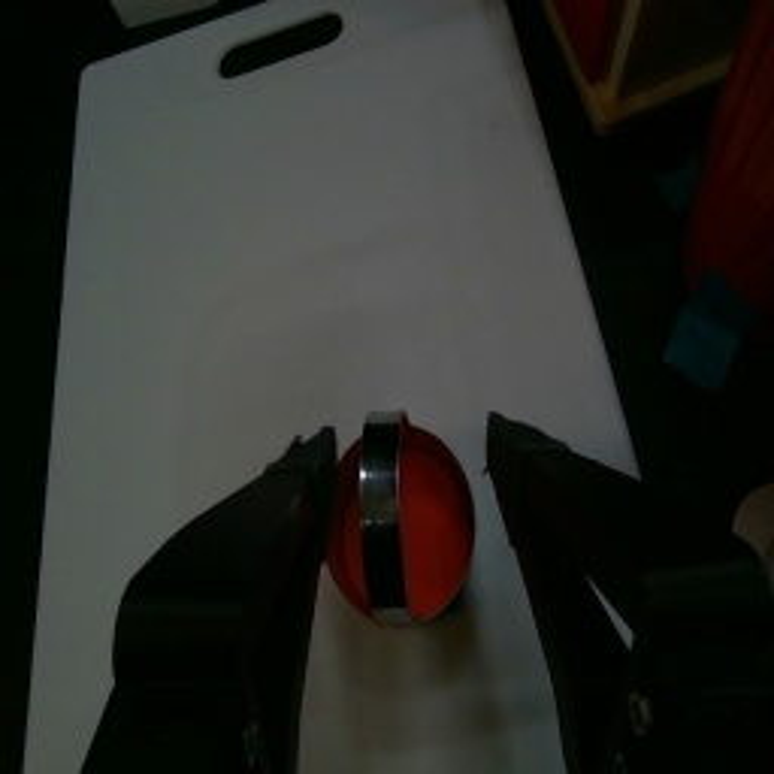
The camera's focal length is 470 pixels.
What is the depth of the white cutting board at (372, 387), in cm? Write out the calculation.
Real size: about 26.7 cm
Edge pixels: (58, 387), (612, 387)
Size in the image = 612 - 58 = 554 px
Distance from the camera = focal length * real size / size in the image = 470 * 26.7 / 554 = 22.7 cm
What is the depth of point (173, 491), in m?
0.216
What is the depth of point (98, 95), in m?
0.297
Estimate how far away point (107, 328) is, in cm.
24.6
